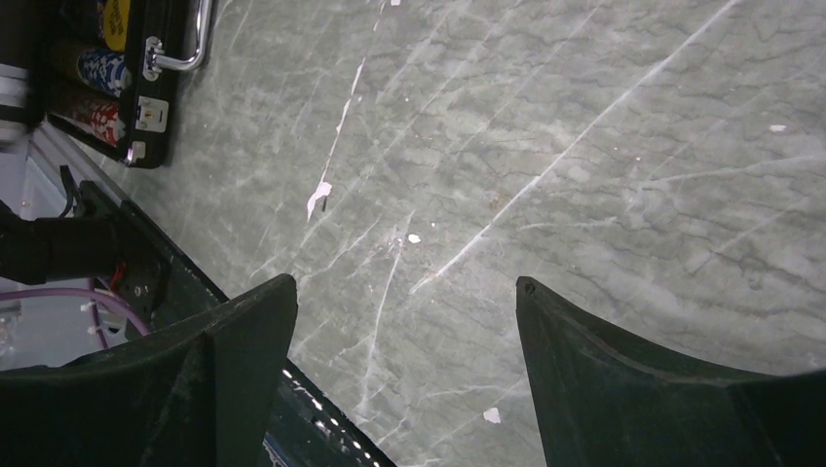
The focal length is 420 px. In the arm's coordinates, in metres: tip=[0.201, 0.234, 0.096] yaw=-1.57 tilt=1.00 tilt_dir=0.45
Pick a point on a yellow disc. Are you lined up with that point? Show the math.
Yellow disc: pixel (113, 33)
Going straight down, the gripper lands at: (502, 266)
Offset right in the image ≈ -0.340 m
Offset up in the image ≈ 0.190 m
Image right, in the arm's axes = (cos(yaw), sin(yaw)) = (cos(-1.57), sin(-1.57)) = (0.001, -1.000)
Image up, in the arm's axes = (-sin(yaw), cos(yaw)) = (1.000, 0.001)
Move = offset right * image right + offset up * image up = -0.340 * (0.001, -1.000) + 0.190 * (1.000, 0.001) = (0.190, 0.340) m
New position = tip + move = (0.201, 0.234) + (0.190, 0.340) = (0.391, 0.574) m
Length of the move = sqrt(0.190^2 + 0.340^2) = 0.389 m
Lined up (within 0.02 m)? 0.389 >= 0.02, so no
